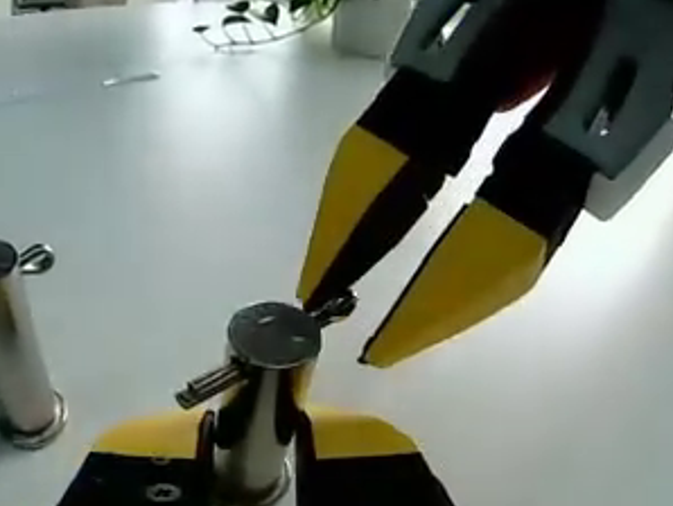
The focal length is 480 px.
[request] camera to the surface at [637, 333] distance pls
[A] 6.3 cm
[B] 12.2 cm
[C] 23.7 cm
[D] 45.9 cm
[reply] C
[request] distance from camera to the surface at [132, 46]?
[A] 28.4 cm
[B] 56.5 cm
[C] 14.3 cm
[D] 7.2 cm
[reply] B
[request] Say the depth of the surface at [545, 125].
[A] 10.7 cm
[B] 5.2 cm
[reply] A
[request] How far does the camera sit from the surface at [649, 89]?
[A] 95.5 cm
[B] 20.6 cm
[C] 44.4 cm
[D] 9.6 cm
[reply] D
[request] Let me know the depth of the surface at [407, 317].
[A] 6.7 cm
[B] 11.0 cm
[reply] B
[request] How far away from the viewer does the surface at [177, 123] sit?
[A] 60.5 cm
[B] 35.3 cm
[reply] B
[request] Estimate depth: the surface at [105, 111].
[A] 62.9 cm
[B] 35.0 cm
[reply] B
